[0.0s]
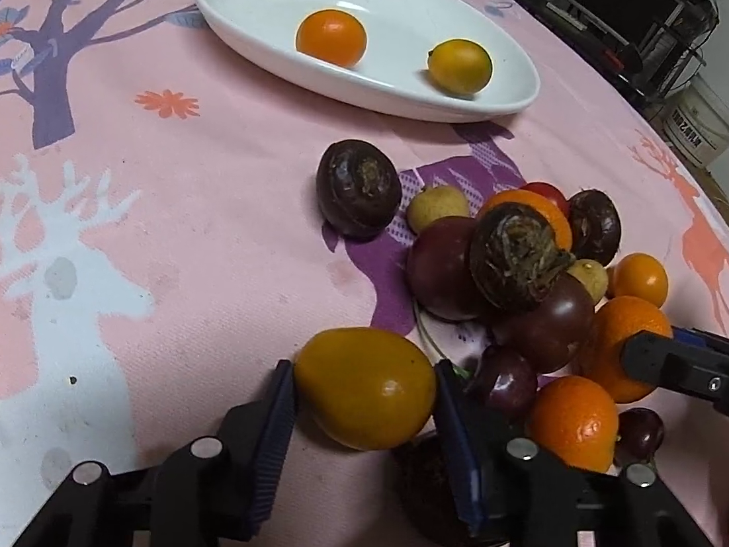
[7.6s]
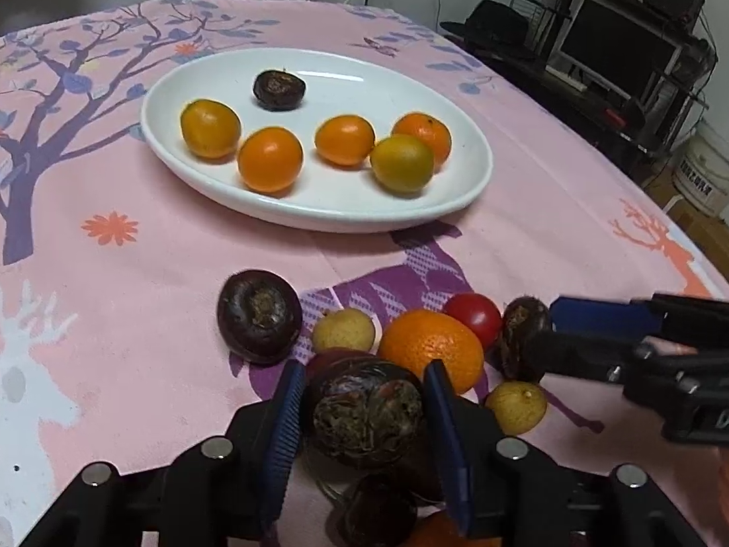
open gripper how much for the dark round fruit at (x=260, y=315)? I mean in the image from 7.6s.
I'd say 3.7cm.

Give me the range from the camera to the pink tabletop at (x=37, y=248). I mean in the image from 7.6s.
17.0cm.

